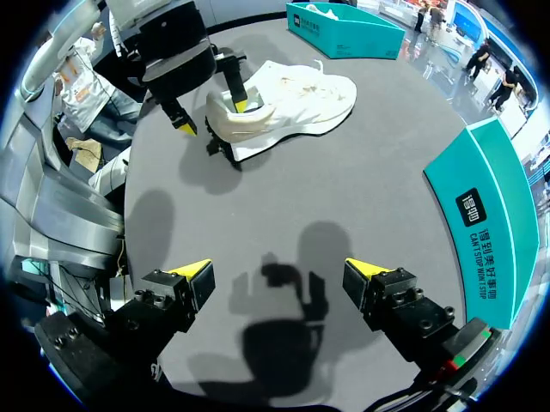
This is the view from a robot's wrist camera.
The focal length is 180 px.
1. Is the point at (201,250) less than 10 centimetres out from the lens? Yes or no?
No.
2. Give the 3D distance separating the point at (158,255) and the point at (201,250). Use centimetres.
~9.3 centimetres.
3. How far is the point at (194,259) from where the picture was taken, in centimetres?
~25.3 centimetres.
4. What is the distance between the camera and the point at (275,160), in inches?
~11.8 inches.
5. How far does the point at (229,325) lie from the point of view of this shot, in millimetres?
~214 millimetres.
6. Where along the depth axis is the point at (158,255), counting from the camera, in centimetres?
~25.9 centimetres.
